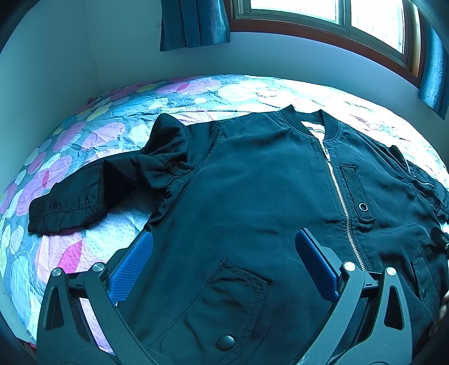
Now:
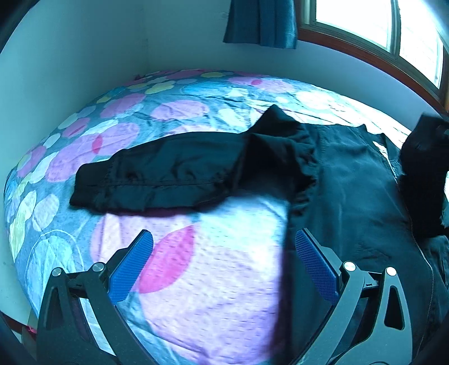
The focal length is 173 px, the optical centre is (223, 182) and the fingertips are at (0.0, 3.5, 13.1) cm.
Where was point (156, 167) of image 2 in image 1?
[68, 197]
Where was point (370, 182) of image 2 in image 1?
[277, 176]
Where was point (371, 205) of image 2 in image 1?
[266, 207]
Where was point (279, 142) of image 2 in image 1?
[126, 160]
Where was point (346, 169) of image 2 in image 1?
[240, 166]
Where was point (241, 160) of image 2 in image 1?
[100, 184]
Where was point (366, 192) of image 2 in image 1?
[265, 190]
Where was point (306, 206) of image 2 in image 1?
[158, 220]
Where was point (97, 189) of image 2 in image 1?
[39, 218]
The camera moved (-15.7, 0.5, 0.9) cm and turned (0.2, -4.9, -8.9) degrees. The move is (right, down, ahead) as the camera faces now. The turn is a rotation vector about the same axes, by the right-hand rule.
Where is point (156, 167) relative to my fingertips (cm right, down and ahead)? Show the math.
In image 1: (68, 197)
Lens distortion: too large to triangulate
Estimated depth ≈ 21.9 cm
Right of the camera ≈ -9.0 cm
Down from the camera ≈ -2.0 cm
From the fingertips = (right, down, depth) - fingertips = (-9.0, -2.0, 21.9) - (0.0, 3.5, 13.1) = (-9.0, -5.5, 8.8) cm
Between the fingers? no
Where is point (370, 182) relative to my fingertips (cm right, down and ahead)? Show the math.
In image 1: (277, 176)
Lens distortion: too large to triangulate
Estimated depth ≈ 21.7 cm
Right of the camera ≈ 25.2 cm
Down from the camera ≈ 0.1 cm
From the fingertips = (right, down, depth) - fingertips = (25.2, 0.1, 21.7) - (0.0, 3.5, 13.1) = (25.2, -3.4, 8.6) cm
Between the fingers? no
